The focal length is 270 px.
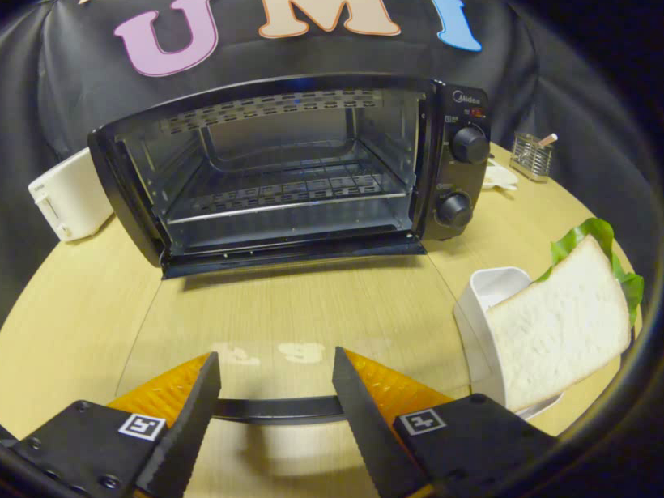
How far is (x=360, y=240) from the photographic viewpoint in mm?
256

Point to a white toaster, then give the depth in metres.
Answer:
(67,193), 0.259 metres

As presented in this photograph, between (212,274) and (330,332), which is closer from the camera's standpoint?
(330,332)

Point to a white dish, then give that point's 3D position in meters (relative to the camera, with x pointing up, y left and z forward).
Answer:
[489, 299], at (-0.051, -0.149, 0.211)

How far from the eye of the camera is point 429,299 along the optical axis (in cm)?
22.8

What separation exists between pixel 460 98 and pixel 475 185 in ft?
0.319

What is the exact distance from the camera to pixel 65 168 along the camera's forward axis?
24.2 cm

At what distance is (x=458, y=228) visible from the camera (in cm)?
25.4

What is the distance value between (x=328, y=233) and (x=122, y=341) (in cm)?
23.6

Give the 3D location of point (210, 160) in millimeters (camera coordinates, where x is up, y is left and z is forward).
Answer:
(158, 180, 356)

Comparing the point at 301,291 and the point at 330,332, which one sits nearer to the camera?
the point at 330,332

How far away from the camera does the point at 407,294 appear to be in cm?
23.4

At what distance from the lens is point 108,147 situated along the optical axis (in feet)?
0.444

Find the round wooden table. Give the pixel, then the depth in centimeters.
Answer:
(64, 316), 18.8 centimeters

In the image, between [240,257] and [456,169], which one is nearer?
[456,169]

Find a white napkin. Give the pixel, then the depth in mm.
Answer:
[496, 176], 429 mm

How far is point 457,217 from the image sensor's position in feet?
0.747

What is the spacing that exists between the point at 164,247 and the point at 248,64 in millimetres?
571

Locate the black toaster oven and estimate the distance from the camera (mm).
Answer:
(291, 167), 374 mm

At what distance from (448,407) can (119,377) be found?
0.240 metres

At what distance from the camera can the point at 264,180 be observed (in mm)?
335

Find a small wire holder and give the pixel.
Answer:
(533,155)

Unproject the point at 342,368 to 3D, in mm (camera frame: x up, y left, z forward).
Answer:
(-74, -8, 131)
